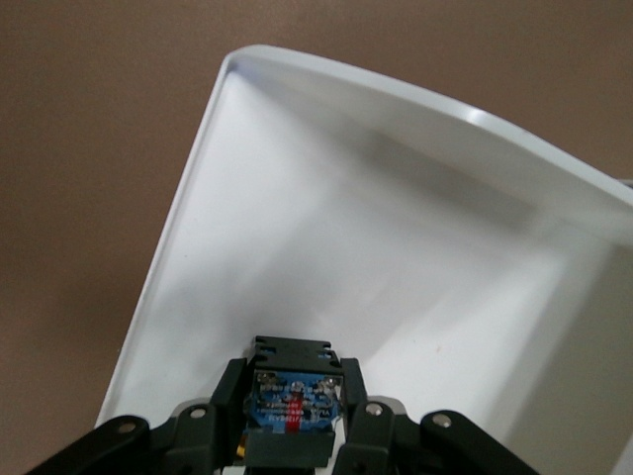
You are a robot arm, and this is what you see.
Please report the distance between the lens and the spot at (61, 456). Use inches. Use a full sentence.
The distance from the camera to the spot at (61, 456) is 3.8 in.
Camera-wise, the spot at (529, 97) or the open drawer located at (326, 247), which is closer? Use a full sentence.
Of the spot at (529, 97) and the open drawer located at (326, 247), the one in front from the camera's view is the open drawer located at (326, 247).
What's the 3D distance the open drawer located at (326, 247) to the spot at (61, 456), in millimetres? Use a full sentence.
The 3D distance between the open drawer located at (326, 247) and the spot at (61, 456) comes to 119 mm.
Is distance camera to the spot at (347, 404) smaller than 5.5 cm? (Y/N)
N
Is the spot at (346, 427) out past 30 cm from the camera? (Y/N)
N
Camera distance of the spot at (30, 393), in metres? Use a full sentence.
In this image, the depth of the spot at (30, 393) is roughly 0.221 m.
